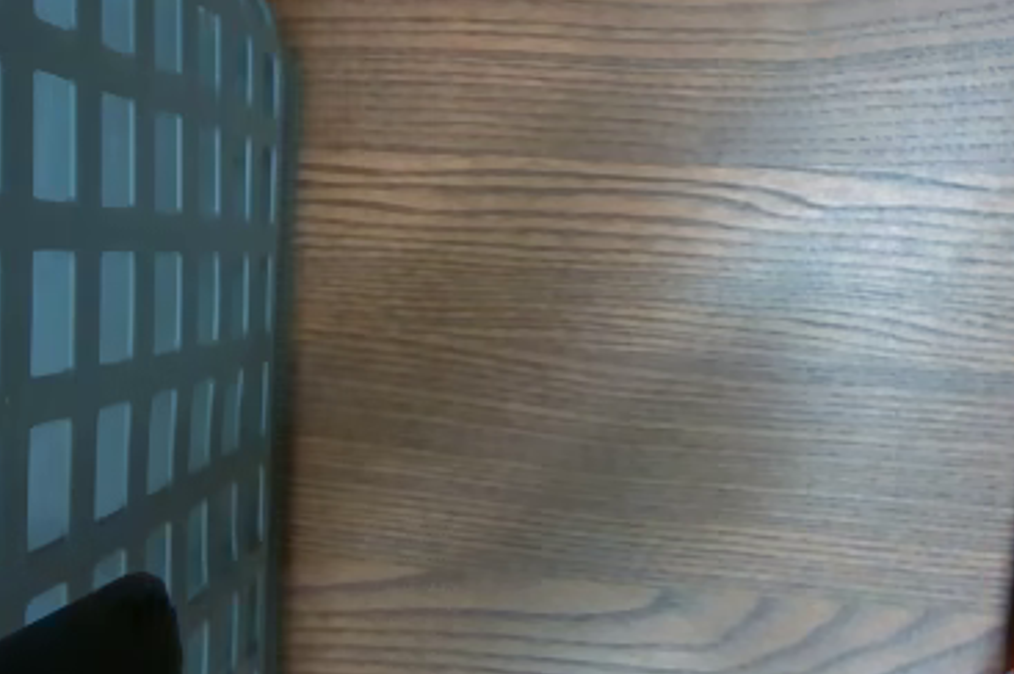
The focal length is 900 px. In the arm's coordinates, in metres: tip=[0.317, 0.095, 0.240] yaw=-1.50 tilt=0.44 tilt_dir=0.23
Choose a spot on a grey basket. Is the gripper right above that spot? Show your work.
Grey basket: pixel (17, 95)
Spot straight below the gripper: (681, 386)
Offset right in the image ≈ -0.139 m
Offset up in the image ≈ 0.077 m
Image right, in the arm's axes = (cos(yaw), sin(yaw)) = (cos(-1.50), sin(-1.50)) = (0.071, -0.997)
Image up, in the arm's axes = (-sin(yaw), cos(yaw)) = (0.997, 0.071)
Move = offset right × image right + offset up × image up = -0.139 × (0.071, -0.997) + 0.077 × (0.997, 0.071) = (0.067, 0.144) m
Target = tip + move = (0.317, 0.095) + (0.067, 0.144) = (0.384, 0.239) m
Distance to move = √(0.067² + 0.144²) = 0.159 m
Lined up (within 0.02 m)? 0.159 ≥ 0.02, so no
